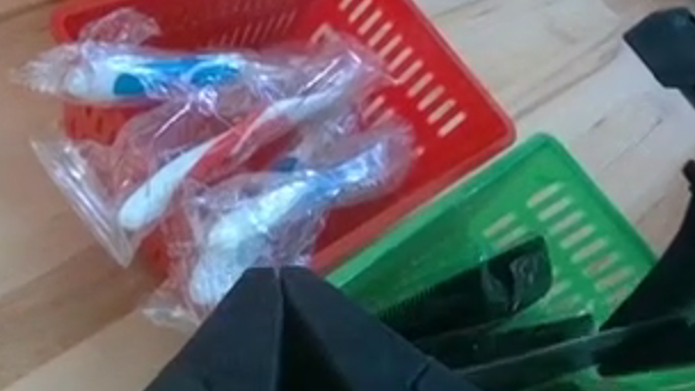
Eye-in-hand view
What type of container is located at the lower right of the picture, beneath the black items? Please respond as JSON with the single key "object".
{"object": "basket"}

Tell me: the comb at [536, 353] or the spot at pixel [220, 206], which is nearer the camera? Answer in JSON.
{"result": "spot at pixel [220, 206]"}

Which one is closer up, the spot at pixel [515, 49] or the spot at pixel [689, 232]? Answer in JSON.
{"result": "spot at pixel [689, 232]"}

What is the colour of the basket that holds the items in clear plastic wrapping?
Red

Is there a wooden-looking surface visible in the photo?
Yes, there is.

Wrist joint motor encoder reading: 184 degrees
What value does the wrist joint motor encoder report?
184 degrees

